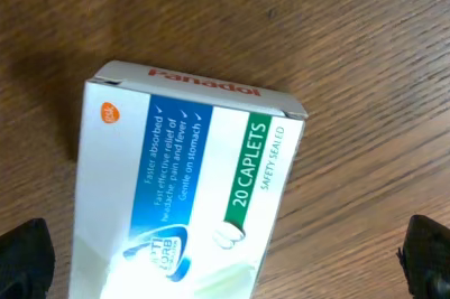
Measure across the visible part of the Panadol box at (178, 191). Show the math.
Physical size ≈ 5.0 cm
Endpoints: (76, 183), (280, 200)
Size in the image = √((280 − 76)² + (200 − 183)²) = 205 px
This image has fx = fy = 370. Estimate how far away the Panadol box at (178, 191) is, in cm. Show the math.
Depth = focal length × physical size ÷ size in the image = 370 × 5.0 ÷ 205 = 9.0 cm
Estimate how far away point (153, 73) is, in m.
0.097
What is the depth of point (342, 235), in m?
0.127
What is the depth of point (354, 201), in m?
0.123
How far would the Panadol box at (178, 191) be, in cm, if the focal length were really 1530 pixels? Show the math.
Depth = focal length × physical size ÷ size in the image = 1530 × 5.0 ÷ 205 = 37.3 cm
